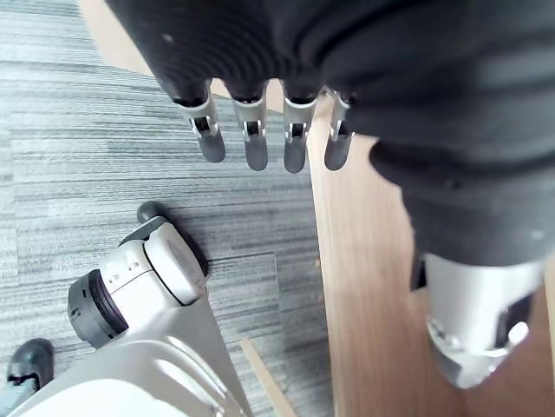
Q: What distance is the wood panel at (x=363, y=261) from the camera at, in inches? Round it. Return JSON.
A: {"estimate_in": 25}
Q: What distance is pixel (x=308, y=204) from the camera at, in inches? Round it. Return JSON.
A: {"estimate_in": 27}
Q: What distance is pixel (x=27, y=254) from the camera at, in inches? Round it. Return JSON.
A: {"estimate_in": 19}
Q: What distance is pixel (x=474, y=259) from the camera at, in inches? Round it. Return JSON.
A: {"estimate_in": 2}
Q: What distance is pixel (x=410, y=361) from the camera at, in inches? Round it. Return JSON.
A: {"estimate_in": 26}
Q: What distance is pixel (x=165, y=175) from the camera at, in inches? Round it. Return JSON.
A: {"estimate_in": 22}
